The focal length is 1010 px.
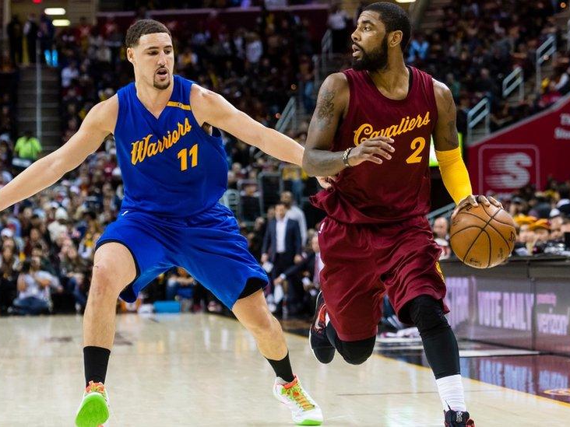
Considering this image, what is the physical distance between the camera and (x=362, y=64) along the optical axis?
4.99 meters

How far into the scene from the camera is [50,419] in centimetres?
594

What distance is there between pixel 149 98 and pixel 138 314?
39.6 ft

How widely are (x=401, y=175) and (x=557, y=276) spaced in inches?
186

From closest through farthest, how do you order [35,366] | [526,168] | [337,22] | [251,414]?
[251,414]
[35,366]
[526,168]
[337,22]

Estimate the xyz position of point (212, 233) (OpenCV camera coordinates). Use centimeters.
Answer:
(-40, 11, 553)

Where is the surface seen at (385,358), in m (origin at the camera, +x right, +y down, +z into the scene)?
(0.90, 1.31, 9.11)

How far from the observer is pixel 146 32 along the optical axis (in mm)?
5491

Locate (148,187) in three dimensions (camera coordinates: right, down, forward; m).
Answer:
(-0.75, -0.14, 5.53)

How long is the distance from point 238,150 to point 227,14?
8909mm

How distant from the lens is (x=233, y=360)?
30.4 ft

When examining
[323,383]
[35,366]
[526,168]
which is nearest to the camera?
[323,383]

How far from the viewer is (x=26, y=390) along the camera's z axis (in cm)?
728

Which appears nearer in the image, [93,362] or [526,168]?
[93,362]

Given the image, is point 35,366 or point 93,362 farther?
point 35,366

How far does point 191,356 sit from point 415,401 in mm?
3709

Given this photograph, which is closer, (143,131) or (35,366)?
(143,131)

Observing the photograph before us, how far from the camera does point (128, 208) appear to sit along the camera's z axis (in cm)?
559

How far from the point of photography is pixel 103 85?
25.7 m

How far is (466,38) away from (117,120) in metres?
20.8

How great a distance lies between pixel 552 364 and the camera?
8538 mm

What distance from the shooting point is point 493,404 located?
6314mm

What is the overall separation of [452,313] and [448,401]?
7.22 metres
